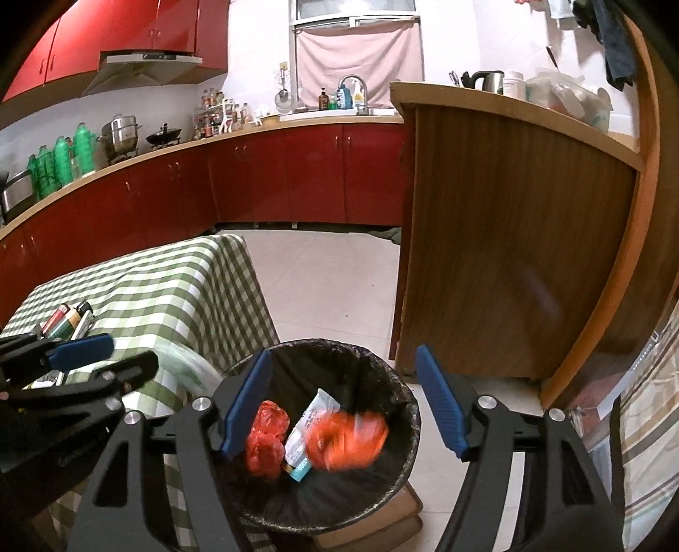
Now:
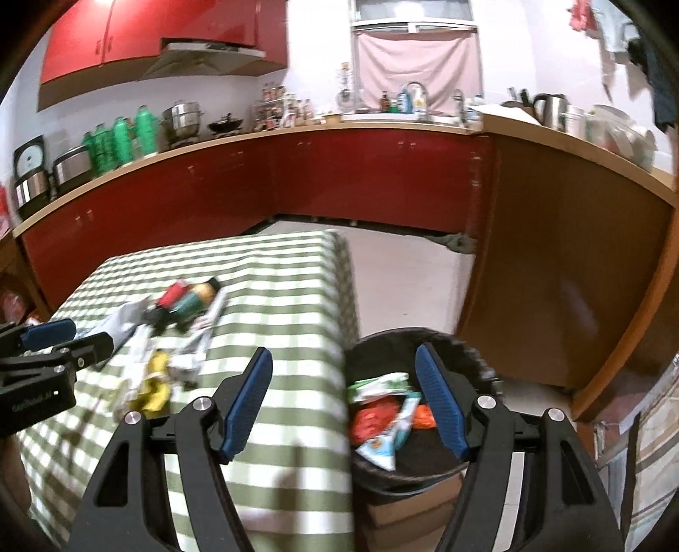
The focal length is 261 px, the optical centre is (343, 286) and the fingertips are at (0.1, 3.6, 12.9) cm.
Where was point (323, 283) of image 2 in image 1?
[177, 298]
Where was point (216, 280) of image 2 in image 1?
[89, 304]
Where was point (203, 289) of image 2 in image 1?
[73, 314]
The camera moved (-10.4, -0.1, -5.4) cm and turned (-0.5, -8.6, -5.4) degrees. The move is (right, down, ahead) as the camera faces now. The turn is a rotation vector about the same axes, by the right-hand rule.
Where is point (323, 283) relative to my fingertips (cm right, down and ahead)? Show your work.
Match in image 1: (177, 298)
Lens distortion: too large to triangulate
Depth by eye ≈ 29.2 cm
Right of the camera = (x - centre x) × depth / focal length = (323 - 343) × 29.2 / 261 = -2.2 cm
Down from the camera = (y - centre y) × depth / focal length = (283 - 286) × 29.2 / 261 = -0.3 cm
Offset = (right, down, depth) - fingertips = (-2.2, -0.3, 29.2) - (0.1, 3.6, 12.9) = (-2.3, -3.9, 16.3) cm
Between the fingers? no
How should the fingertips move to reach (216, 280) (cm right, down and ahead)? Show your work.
Match in image 1: (89, 304)
Lens distortion: too large to triangulate
Depth by eye ≈ 26.4 cm
Right of the camera ≈ -14.0 cm
Down from the camera ≈ -0.6 cm
Offset = (right, down, depth) - fingertips = (-14.0, -0.6, 26.4) - (0.1, 3.6, 12.9) = (-14.1, -4.2, 13.5) cm
Between the fingers? no
